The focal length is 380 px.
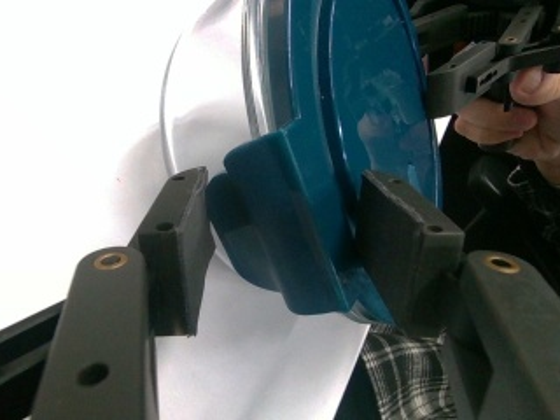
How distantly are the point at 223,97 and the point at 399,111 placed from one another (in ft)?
0.328

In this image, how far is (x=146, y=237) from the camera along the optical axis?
76 mm

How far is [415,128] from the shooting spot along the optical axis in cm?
17.9

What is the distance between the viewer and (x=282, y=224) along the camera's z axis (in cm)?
9.9

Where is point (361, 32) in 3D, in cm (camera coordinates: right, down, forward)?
(3.0, -6.6, 14.2)

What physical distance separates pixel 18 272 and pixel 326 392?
0.440 feet

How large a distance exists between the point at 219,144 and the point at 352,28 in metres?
0.089

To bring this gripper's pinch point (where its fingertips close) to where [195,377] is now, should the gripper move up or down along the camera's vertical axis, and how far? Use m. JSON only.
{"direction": "down", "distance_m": 0.058}

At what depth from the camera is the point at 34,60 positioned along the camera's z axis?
147 millimetres

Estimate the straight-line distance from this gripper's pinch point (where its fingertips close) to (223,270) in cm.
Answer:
6.4

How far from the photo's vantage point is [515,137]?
0.864ft

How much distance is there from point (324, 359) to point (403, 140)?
0.107m

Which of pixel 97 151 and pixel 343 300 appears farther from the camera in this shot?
pixel 97 151

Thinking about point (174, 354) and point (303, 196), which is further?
point (174, 354)

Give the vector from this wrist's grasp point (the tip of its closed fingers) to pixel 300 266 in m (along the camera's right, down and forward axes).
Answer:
(0.002, 0.013, -0.010)

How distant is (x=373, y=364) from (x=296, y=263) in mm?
234

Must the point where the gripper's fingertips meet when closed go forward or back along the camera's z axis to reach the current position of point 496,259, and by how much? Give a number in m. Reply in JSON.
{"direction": "back", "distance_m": 0.039}

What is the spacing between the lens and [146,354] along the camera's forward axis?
0.174 feet

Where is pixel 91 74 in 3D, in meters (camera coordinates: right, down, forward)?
(-0.083, -0.060, 0.163)

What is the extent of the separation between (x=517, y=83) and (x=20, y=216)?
0.782 feet

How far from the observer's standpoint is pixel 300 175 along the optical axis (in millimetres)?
93

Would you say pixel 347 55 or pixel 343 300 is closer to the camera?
pixel 343 300

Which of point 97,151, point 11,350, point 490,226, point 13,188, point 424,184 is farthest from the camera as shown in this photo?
point 490,226

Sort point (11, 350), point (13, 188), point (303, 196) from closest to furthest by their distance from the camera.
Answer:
point (11, 350) → point (303, 196) → point (13, 188)

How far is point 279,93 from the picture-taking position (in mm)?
99

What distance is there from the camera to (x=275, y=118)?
0.328 feet

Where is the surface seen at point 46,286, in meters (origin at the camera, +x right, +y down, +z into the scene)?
(-0.074, 0.024, 0.115)
